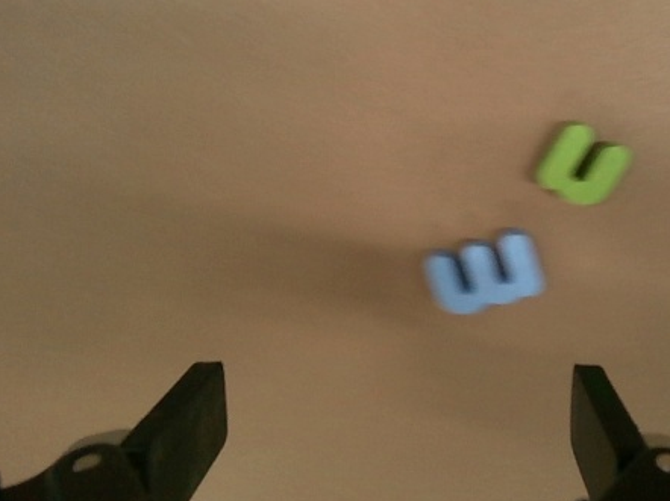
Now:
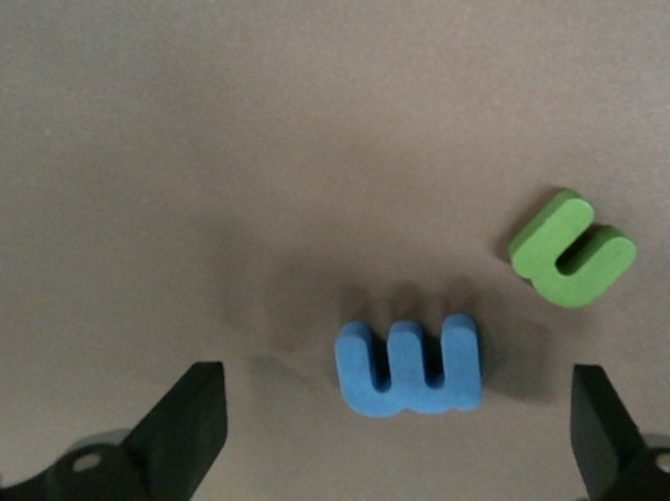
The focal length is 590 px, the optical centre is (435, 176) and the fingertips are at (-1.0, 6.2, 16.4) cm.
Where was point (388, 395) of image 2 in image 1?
[473, 296]
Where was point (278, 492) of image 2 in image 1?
[404, 386]
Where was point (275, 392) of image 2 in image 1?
[384, 311]
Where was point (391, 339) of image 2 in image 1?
[465, 254]
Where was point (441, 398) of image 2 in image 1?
[516, 290]
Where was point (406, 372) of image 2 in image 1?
[483, 276]
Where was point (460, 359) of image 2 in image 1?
[521, 258]
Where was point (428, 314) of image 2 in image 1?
[487, 231]
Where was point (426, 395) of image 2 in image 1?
[503, 290]
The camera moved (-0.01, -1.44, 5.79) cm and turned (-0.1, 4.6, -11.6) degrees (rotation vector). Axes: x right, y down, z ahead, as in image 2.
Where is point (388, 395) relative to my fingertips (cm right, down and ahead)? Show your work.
Match in image 1: (473, 296)
Lens distortion: small
With the camera's turn undone = (473, 296) rotated by (0.1, -4.6, 11.6) degrees = (401, 295)
Parallax in y = 295 - 395 = -100 px
Pixels from centre = 295 - 176 = 119 px
Depth = (focal length × move down - pixels from centre × move ahead) / parallax = (590 × (-1.44) - 119 × 5.79) / (-100) = (-849.6 - 689.01) / (-100) = -1538.61 / (-100) = 15.4 cm
Right of the camera = (x - centre x) × depth / focal length = (388 - 435) × 15.4 / 590 = -1.2 cm
Down from the camera = (y - centre y) × depth / focal length = (395 - 176) × 15.4 / 590 = 5.7 cm
Offset = (right, down, depth) - fingertips = (-1.2, 5.7, 15.4) - (-1.0, 6.2, 16.4) = (-0.2, -0.5, -1.0) cm
Would the fingertips close on that exact spot? yes
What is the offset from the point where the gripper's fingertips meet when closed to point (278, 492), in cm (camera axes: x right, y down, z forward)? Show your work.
Match in image 1: (404, 386)
Lens distortion: small
With the camera's turn undone = (404, 386) rotated by (0.1, -4.6, 11.6) degrees = (314, 372)
Parallax in y = 372 - 492 = -120 px
Pixels from centre = 372 - 176 = 196 px
Depth = (focal length × move down - pixels from centre × move ahead) / parallax = (590 × (-1.44) - 196 × 5.79) / (-120) = (-849.6 - 1134.84) / (-120) = -1984.44 / (-120) = 16.5 cm
Right of the camera ≈ -4.4 cm
Down from the camera ≈ 9.0 cm
Offset = (right, down, depth) - fingertips = (-4.4, 9.0, 16.5) - (-1.0, 6.2, 16.4) = (-3.4, 2.8, 0.1) cm
Would the fingertips close on that exact spot? no
